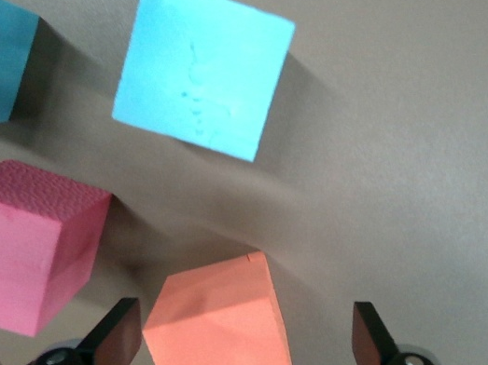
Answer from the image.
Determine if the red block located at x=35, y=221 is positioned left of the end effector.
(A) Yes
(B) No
A
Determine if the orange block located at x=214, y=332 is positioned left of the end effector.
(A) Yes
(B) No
A
